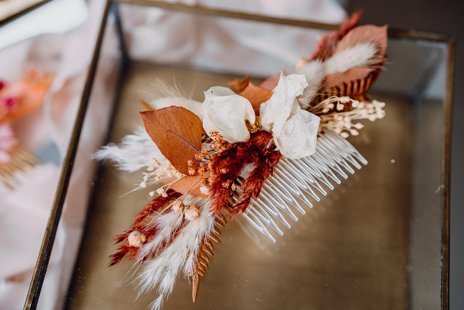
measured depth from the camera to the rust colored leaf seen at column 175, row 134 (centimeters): 20.9
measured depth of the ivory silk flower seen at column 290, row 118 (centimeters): 21.6
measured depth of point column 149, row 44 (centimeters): 30.0
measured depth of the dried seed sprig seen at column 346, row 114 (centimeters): 24.3
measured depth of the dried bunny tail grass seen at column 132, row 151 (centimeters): 23.4
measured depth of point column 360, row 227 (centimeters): 24.4
